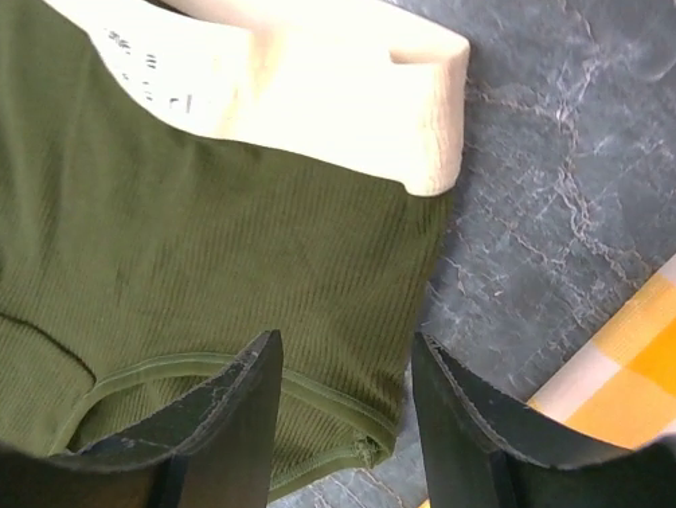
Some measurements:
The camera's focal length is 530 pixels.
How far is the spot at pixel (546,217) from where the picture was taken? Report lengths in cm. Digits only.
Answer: 15.6
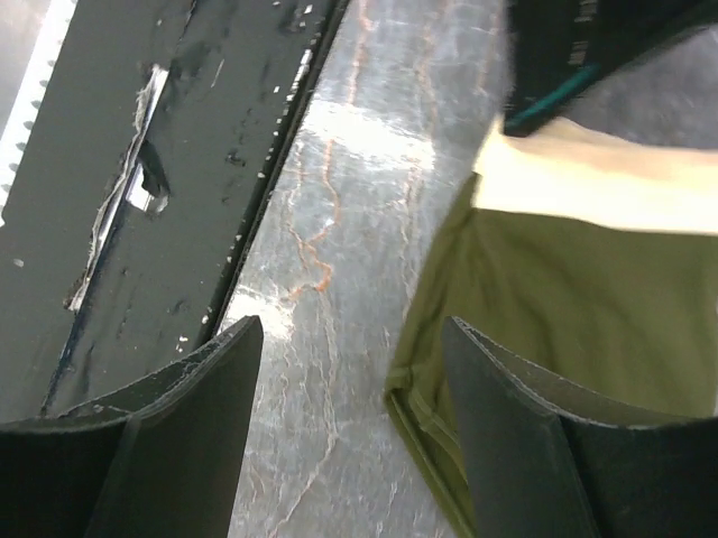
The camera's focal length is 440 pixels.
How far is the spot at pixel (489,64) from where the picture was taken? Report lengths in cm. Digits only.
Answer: 21.4
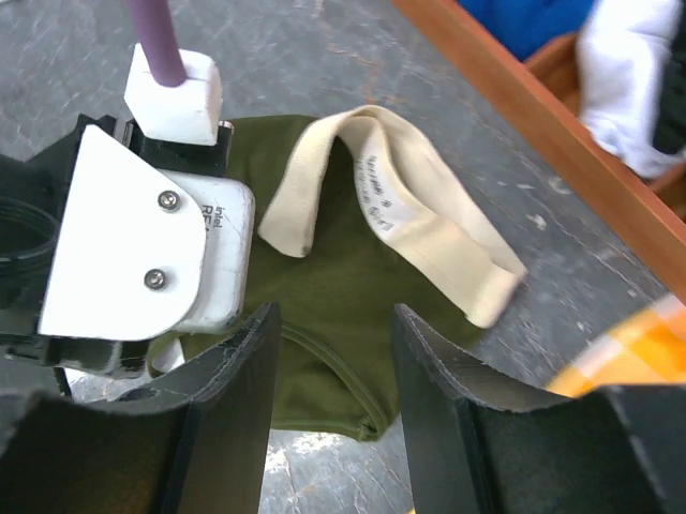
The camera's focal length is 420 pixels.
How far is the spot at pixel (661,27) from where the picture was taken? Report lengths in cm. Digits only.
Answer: 19.8
